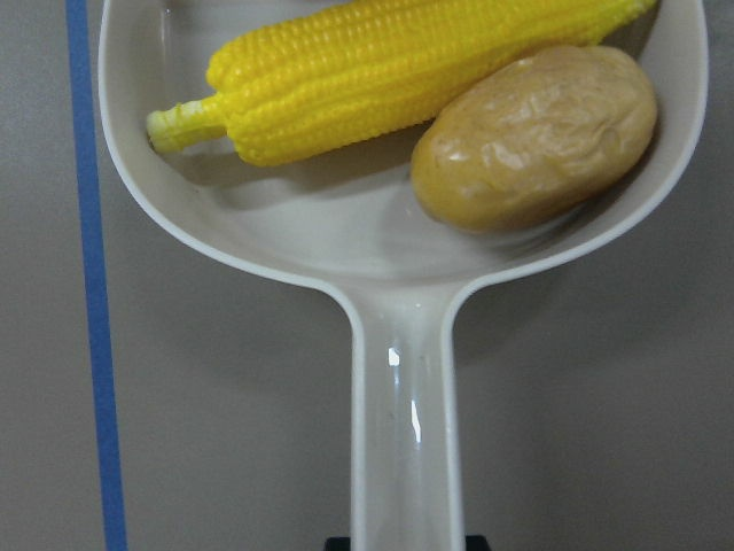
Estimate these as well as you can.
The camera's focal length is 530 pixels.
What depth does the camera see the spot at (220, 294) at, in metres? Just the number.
0.244
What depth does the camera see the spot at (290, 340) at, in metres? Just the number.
0.241
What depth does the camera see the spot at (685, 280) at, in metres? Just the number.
0.233
